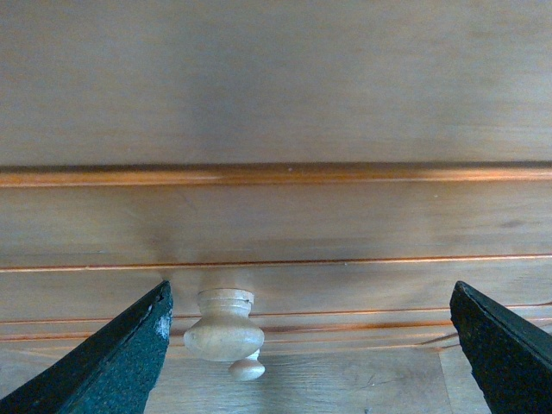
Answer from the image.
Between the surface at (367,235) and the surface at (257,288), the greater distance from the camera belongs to the surface at (257,288).
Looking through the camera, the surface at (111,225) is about 2.8 inches away.
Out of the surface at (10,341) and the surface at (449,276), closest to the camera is the surface at (449,276).
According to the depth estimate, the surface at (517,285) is 4.9 inches from the camera.
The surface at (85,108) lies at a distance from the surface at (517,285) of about 5.6 inches.
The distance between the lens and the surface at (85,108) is 1.9 inches.
